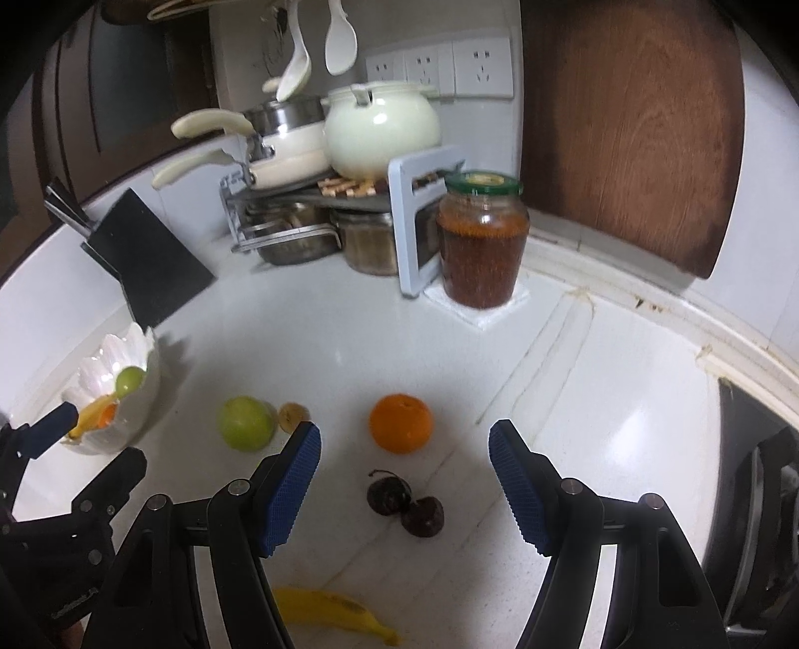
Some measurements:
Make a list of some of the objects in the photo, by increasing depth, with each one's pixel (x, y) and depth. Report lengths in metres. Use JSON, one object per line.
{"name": "orange fruit", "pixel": [400, 424], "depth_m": 0.211}
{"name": "green apple", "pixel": [245, 423], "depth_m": 0.216}
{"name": "glass jar", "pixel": [483, 222], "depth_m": 0.275}

